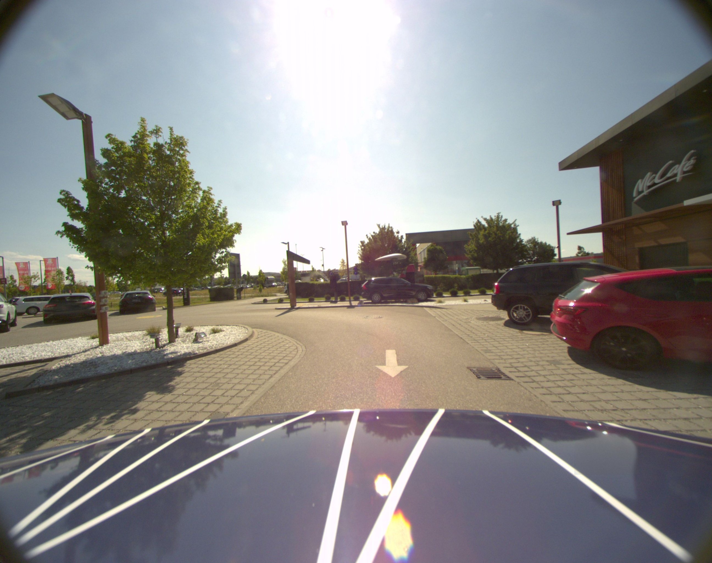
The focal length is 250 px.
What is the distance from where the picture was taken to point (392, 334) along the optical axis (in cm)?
743

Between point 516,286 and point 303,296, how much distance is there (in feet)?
65.4

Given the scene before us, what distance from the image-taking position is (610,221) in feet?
54.2

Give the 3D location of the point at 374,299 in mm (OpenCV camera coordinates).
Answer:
(1069, 963, 15745)

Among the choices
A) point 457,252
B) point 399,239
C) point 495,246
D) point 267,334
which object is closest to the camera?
point 267,334

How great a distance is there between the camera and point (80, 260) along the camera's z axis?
512 cm

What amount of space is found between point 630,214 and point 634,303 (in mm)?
17538

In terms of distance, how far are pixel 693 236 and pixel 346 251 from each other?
18.5 meters

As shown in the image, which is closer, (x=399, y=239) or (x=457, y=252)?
(x=399, y=239)

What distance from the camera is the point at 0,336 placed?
10.0 m

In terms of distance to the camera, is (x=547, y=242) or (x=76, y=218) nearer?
(x=76, y=218)

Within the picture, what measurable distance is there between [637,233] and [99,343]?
25019mm

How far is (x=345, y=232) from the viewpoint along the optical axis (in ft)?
62.5

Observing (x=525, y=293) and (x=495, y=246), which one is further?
(x=495, y=246)

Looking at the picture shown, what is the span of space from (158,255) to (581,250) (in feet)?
212

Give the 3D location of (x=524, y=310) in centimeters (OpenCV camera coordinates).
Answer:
(454, 70, 680)

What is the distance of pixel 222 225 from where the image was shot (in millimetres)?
6599

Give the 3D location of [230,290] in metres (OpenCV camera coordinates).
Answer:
(-12.91, 0.61, 25.51)

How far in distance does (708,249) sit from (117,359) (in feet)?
74.6

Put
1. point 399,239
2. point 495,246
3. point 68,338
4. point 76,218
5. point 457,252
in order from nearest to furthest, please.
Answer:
point 76,218, point 68,338, point 495,246, point 399,239, point 457,252

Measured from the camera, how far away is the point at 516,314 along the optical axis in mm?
7424

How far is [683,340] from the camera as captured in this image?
325 centimetres

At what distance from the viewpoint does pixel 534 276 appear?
677 cm
